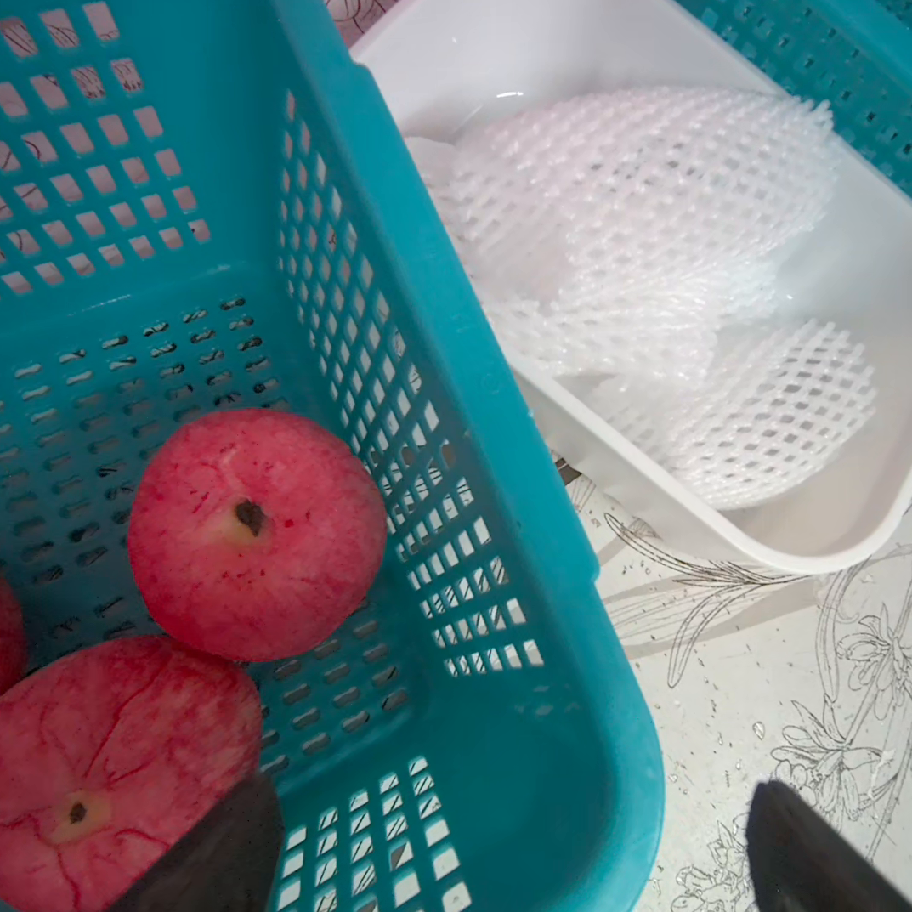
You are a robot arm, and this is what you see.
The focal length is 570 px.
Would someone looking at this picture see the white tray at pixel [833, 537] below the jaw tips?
No.
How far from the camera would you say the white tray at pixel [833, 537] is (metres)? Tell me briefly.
It's 0.201 metres away.
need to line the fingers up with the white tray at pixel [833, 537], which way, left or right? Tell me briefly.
Right for the white tray at pixel [833, 537].
